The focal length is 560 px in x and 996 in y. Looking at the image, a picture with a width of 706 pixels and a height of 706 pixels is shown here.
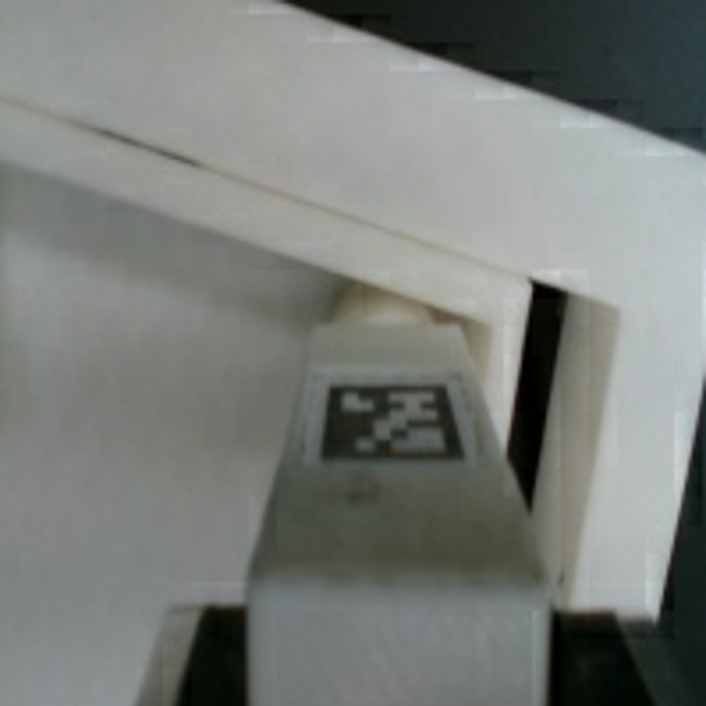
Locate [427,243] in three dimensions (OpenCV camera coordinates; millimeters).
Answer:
(15, -13, 116)

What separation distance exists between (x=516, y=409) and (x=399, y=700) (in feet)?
0.31

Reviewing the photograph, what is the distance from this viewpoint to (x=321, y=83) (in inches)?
4.36

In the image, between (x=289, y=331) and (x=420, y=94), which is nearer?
(x=420, y=94)

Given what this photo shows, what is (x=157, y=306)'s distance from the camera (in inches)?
5.71

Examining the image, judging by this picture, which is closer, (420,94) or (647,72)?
(420,94)

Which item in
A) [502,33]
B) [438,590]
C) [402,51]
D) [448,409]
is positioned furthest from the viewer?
[502,33]

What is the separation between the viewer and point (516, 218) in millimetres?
114

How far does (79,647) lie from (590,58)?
162mm

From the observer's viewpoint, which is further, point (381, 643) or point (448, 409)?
point (448, 409)

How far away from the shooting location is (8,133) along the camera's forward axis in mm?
116

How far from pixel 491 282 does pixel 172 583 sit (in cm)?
9.9

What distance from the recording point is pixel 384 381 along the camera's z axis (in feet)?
0.31

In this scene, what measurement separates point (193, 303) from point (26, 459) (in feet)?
0.17

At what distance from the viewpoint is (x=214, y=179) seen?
11.4cm

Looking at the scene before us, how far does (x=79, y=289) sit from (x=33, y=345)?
0.050 feet

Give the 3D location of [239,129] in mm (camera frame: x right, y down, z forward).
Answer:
(-23, -25, 113)

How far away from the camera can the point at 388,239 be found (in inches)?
4.56

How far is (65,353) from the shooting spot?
0.15 m

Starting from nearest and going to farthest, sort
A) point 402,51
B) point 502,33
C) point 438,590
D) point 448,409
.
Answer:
point 438,590 → point 448,409 → point 402,51 → point 502,33

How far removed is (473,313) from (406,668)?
65 mm

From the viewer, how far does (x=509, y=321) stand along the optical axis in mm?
117

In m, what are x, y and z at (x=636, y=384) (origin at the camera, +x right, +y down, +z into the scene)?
(0.060, 0.004, 0.117)
